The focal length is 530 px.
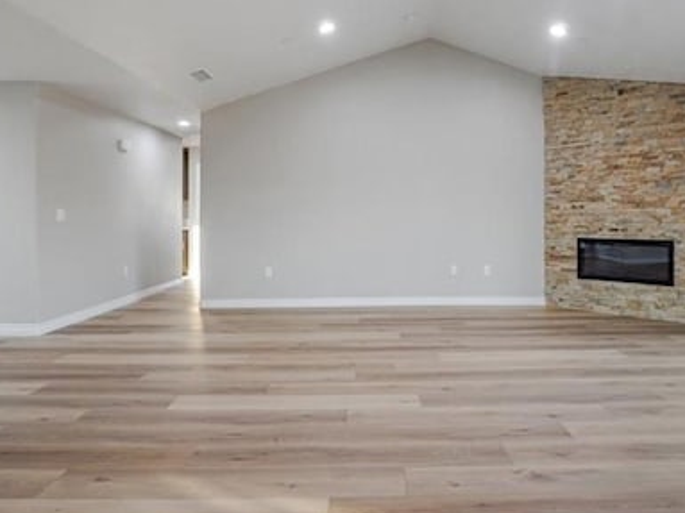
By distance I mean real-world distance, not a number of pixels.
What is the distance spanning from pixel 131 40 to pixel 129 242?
11.7 ft

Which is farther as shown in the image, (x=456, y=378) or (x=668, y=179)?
(x=668, y=179)

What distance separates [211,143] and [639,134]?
526cm

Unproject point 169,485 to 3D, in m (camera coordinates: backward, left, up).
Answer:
(-2.39, 0.74, -0.98)

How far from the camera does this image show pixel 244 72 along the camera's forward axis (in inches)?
236

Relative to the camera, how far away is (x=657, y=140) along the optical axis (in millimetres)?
5680

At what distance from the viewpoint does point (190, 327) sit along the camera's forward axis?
5728 millimetres

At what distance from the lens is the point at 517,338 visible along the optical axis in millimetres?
4930

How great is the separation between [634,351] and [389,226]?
3.33 meters

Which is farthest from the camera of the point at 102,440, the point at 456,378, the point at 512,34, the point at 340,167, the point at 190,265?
the point at 190,265

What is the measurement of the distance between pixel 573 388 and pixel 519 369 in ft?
1.71

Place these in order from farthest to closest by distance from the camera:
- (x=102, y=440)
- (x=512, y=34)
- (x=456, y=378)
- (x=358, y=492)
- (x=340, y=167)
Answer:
1. (x=340, y=167)
2. (x=512, y=34)
3. (x=456, y=378)
4. (x=102, y=440)
5. (x=358, y=492)

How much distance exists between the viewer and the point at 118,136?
6.94 meters

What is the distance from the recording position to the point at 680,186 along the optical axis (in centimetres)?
552

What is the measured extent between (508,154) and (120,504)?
5.89 meters

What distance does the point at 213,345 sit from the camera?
16.1ft

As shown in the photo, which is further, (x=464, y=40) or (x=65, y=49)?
(x=464, y=40)

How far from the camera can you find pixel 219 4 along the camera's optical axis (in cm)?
430

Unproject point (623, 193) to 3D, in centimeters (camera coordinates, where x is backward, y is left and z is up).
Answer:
(-602, -337, 75)

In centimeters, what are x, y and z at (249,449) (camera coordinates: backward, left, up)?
(-272, 45, -96)

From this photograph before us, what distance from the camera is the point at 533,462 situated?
246 cm

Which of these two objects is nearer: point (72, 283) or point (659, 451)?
point (659, 451)

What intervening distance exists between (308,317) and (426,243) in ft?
6.02
